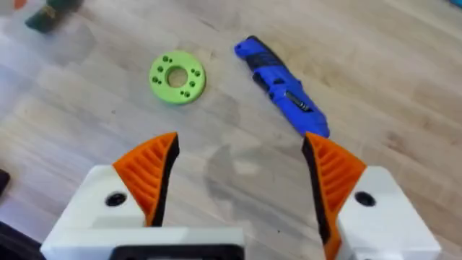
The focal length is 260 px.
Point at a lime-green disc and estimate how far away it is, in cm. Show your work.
Position in the image: (178, 75)
Opposite edges: (149, 77), (205, 77)
Apparent size = 205 - 149 = 56 px
Actual size ≈ 9.1 cm
Depth = focal length × actual size / apparent size = 260 × 9.1 / 56 = 42.2 cm
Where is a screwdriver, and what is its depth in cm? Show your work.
Position in the image: (281, 87)
Opposite edges: (271, 100), (296, 78)
Apparent size = √((296 - 271)² + (100 - 78)²) = 33 px
Actual size ≈ 5.2 cm
Depth = focal length × actual size / apparent size = 260 × 5.2 / 33 = 41.0 cm
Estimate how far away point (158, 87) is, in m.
0.43
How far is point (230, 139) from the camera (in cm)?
44.7
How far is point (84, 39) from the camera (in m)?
0.46
